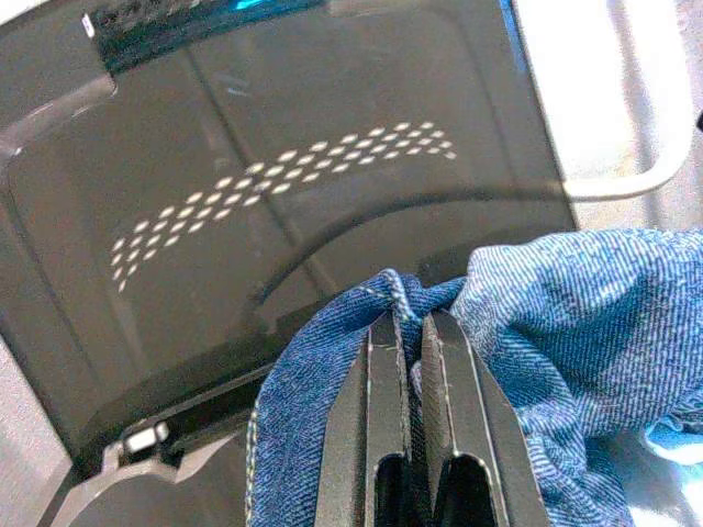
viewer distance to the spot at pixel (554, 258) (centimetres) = 9.9
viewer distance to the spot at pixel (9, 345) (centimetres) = 29.2
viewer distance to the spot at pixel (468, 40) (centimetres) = 31.6
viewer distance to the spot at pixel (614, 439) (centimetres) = 10.1
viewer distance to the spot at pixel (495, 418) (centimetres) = 7.3
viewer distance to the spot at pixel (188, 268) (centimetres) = 30.8
